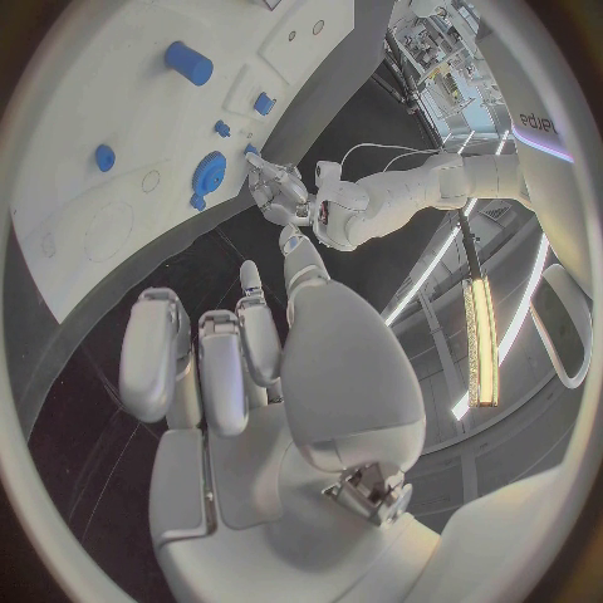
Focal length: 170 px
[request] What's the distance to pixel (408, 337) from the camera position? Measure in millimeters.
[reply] ~2518 millimeters
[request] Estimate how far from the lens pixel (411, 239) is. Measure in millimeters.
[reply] ~1155 millimeters
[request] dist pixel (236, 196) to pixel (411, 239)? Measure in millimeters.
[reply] ~1339 millimeters
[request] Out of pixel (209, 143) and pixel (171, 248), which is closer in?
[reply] pixel (209, 143)
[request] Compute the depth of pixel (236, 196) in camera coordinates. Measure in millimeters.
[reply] ~394 millimeters
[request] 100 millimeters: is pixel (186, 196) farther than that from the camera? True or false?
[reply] true
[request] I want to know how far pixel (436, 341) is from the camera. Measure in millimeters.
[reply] ~1902 millimeters
